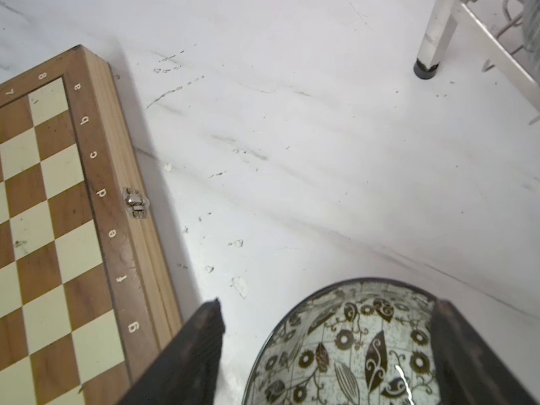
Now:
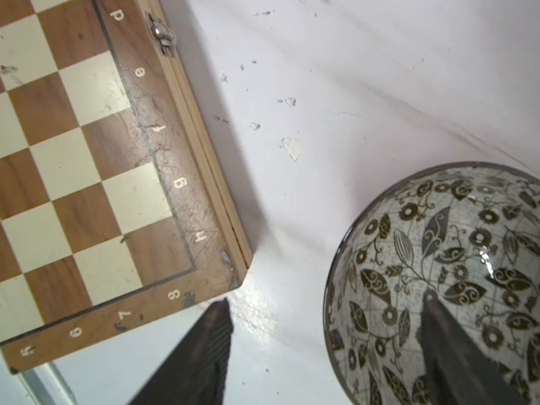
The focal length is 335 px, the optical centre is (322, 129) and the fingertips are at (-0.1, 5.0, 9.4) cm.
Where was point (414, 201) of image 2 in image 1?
[346, 327]
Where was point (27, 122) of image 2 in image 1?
[25, 285]
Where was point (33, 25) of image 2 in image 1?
[43, 208]
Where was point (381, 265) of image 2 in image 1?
[325, 404]
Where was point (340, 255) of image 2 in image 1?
[252, 382]
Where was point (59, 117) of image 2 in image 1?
[48, 278]
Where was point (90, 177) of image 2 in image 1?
[63, 329]
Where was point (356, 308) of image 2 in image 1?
out of view
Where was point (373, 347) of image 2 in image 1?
out of view
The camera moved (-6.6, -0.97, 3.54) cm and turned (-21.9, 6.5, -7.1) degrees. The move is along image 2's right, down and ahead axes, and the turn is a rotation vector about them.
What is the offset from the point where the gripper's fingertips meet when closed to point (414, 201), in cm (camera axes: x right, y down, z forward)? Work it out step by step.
In image 1: (346, 327)
Lens distortion: small
Without the rotation = (346, 327) rotated by (21.9, -6.5, 7.1) degrees = (293, 180)
Disparity in x = 293 - 414 = -121 px
Pixels from centre = 293 - 322 = -29 px
Depth = (focal length · move right - pixels from centre · move ahead) / disparity = (335 · (-6.6) - (-29) · 3.54) / (-121) = (-2211 - (-102.66)) / (-121) = -2108.34 / (-121) = 17.4 cm
Right of the camera ≈ 4.8 cm
Down from the camera ≈ 3.5 cm
Offset = (right, down, depth) - fingertips = (4.8, 3.5, 17.4) - (-0.1, 5.0, 9.4) = (4.9, -1.5, 8.0) cm
Is that point where the fingertips would close? no
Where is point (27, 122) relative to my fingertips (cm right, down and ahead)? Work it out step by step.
In image 1: (25, 285)
Lens distortion: small
Without the rotation = (25, 285) rotated by (21.9, -6.5, 7.1) degrees = (-32, 116)
Disparity in x = -32 - 27 = -59 px
Pixels from centre = -32 - 322 = -354 px
Depth = (focal length · move right - pixels from centre · move ahead) / disparity = (335 · (-6.6) - (-354) · 3.54) / (-59) = (-2211 - (-1253.16)) / (-59) = -957.84 / (-59) = 16.2 cm
Right of the camera = (x - centre x) · depth / focal length = (27 - 322) · 16.2 / 335 = -14.3 cm
Down from the camera = (y - centre y) · depth / focal length = (122 - 129) · 16.2 / 335 = -0.3 cm
Offset = (right, down, depth) - fingertips = (-14.3, -0.3, 16.2) - (-0.1, 5.0, 9.4) = (-14.2, -5.3, 6.8) cm
Is that point where the fingertips would close? no
